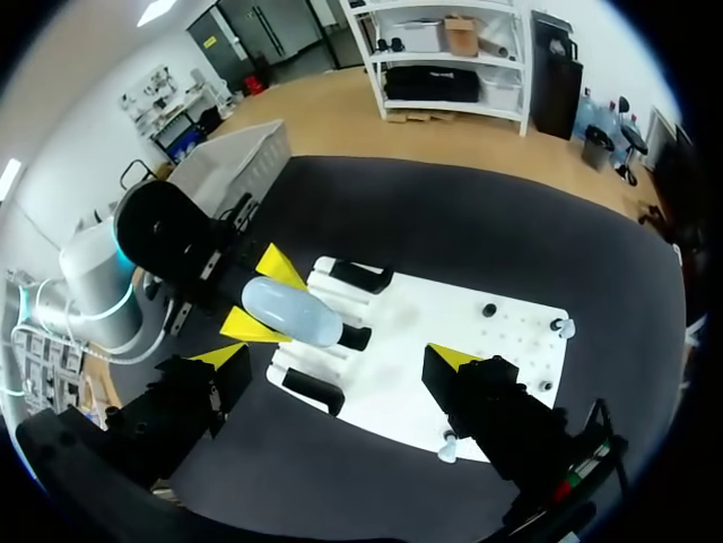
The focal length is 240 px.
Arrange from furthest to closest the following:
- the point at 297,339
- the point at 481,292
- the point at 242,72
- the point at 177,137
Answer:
the point at 242,72 > the point at 177,137 > the point at 481,292 > the point at 297,339

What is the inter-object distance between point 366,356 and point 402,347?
3.5 cm

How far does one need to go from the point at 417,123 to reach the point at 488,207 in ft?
5.501

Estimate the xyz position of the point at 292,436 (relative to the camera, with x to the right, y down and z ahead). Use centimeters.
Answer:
(-5.7, 18.0, 19.9)

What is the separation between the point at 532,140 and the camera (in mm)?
1146

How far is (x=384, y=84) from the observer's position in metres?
1.490

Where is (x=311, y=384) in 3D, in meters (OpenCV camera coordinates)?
(-0.032, 0.110, 0.199)

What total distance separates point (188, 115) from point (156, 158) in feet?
2.751

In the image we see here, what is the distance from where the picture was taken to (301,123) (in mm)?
2083

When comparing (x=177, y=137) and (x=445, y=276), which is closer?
(x=445, y=276)

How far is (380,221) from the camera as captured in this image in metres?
0.291

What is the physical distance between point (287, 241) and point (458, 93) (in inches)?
69.72

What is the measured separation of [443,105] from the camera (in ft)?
4.495

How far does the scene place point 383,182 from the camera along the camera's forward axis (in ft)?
1.054

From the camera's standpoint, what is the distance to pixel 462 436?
0.062m

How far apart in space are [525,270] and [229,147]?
1.989ft

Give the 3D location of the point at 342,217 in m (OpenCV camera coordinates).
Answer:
(-0.005, -0.061, 0.313)

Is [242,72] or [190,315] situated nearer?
[190,315]

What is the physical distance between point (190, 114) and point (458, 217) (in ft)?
14.918

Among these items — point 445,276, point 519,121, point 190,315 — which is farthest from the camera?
point 519,121

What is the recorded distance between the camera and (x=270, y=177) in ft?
1.298

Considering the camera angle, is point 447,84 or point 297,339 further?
point 447,84

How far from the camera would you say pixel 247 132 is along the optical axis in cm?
41.7
